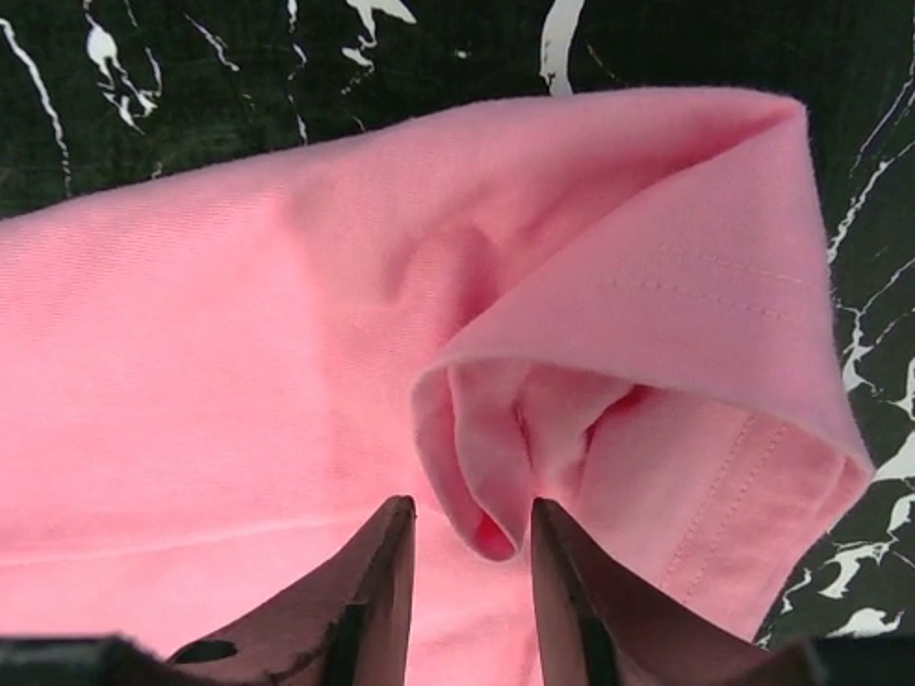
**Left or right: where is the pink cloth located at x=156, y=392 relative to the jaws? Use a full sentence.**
Aligning the TCP with the pink cloth located at x=156, y=392 requires a shift to the left.

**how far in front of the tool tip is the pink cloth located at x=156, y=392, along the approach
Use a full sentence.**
To be level with the pink cloth located at x=156, y=392, the gripper must still advance 3.1 centimeters.

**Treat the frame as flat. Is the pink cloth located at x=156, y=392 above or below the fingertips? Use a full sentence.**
The pink cloth located at x=156, y=392 appears above the fingertips in the frame.

